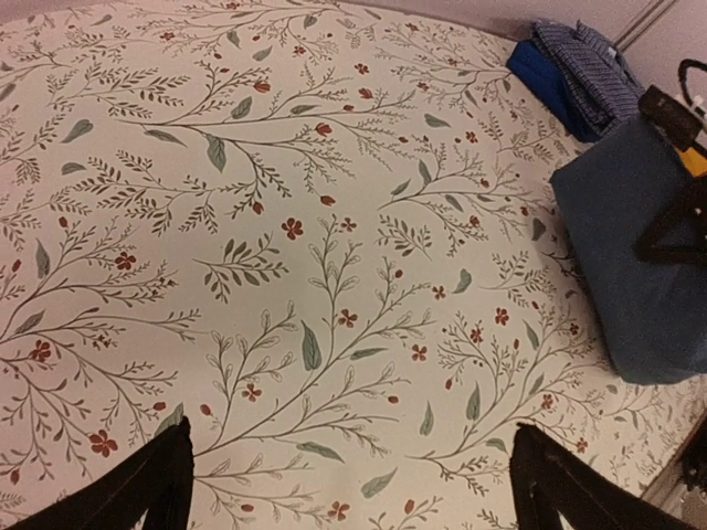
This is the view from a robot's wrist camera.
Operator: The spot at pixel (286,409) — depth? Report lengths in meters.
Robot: 0.236
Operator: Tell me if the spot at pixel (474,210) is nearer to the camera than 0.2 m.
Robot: Nope.
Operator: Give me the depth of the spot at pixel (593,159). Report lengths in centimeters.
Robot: 28.6
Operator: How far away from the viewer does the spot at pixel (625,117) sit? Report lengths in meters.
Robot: 0.419
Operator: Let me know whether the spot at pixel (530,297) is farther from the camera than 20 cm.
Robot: Yep.
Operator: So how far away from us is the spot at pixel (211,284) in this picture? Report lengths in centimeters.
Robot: 25.0
